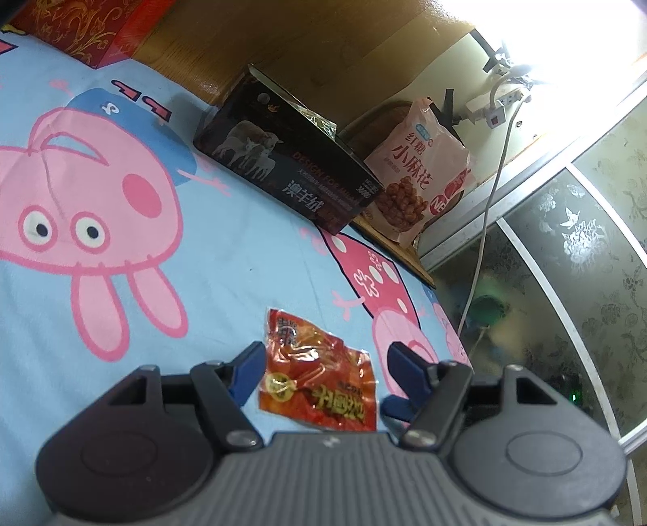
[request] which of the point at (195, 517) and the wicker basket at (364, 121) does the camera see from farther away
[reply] wicker basket at (364, 121)
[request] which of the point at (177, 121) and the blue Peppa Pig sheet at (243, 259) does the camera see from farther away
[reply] point at (177, 121)
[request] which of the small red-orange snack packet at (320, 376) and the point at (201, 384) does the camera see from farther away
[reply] small red-orange snack packet at (320, 376)
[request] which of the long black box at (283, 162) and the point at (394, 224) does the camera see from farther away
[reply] point at (394, 224)
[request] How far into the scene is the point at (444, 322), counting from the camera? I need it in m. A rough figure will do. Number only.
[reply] 0.55
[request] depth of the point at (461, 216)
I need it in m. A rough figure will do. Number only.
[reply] 0.74
